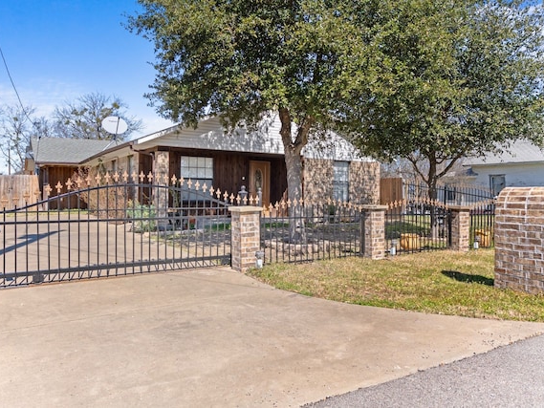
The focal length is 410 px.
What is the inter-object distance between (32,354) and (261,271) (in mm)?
3909

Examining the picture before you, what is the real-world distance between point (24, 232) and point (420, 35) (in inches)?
481

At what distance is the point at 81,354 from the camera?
140 inches

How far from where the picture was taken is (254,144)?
15.4 m

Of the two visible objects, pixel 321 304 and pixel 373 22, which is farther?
pixel 373 22

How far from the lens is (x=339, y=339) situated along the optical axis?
13.1 ft

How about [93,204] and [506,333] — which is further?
[93,204]

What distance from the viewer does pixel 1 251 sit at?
8.80 m

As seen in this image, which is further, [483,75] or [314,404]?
[483,75]

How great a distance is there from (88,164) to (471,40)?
17.5 meters

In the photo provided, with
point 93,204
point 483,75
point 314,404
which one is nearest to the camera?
point 314,404

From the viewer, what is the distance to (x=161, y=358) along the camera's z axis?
11.5ft

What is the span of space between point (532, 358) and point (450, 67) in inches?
305

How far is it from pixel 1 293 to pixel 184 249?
14.8 feet

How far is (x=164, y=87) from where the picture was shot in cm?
1014

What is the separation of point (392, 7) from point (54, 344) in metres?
8.18

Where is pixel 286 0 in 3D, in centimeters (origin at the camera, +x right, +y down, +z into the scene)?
(30, -437, 874)

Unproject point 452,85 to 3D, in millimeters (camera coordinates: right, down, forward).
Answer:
(4182, -2747, 9522)

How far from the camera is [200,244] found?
10.9m

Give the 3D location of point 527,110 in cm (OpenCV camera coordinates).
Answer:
(607, -223, 983)

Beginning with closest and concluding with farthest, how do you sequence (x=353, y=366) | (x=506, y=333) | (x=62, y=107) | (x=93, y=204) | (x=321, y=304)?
1. (x=353, y=366)
2. (x=506, y=333)
3. (x=321, y=304)
4. (x=93, y=204)
5. (x=62, y=107)

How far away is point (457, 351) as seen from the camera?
12.2ft

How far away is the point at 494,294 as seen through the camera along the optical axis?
220 inches
